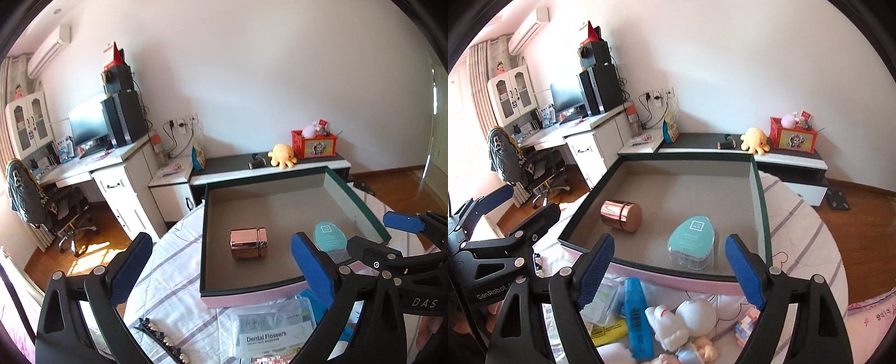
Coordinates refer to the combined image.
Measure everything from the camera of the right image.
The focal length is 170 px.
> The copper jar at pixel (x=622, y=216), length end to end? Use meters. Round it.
It measures roughly 0.07 m.
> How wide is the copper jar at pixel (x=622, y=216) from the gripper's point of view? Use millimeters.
About 44 mm, judging by the image.
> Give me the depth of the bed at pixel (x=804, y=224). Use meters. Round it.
Approximately 0.21 m.
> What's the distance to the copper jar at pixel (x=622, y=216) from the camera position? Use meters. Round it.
0.24 m, roughly.
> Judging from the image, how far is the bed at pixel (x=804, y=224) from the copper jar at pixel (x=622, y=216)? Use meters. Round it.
About 0.29 m.
